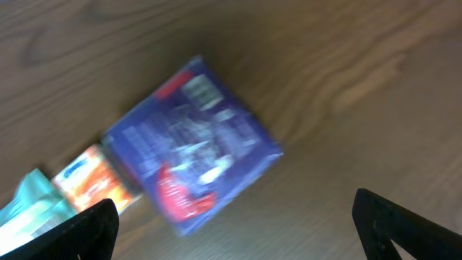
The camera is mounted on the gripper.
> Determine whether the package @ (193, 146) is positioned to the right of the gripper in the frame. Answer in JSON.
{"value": false}
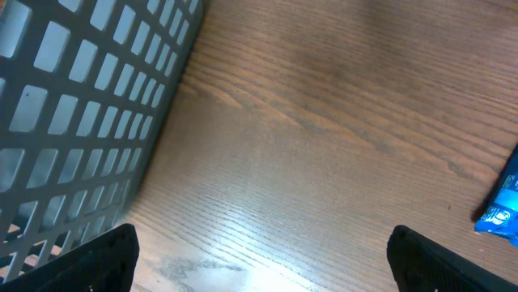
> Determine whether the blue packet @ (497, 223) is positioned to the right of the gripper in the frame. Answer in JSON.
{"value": true}
